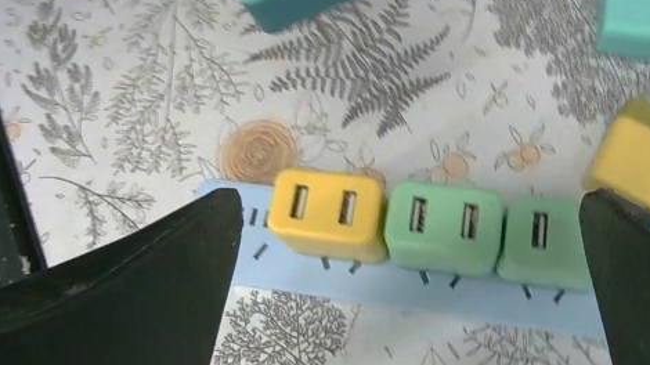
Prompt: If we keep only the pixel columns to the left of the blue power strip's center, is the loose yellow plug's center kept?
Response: No

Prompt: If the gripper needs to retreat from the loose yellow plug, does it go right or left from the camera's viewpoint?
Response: Left

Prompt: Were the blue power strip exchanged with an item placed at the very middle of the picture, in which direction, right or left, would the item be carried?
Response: Right

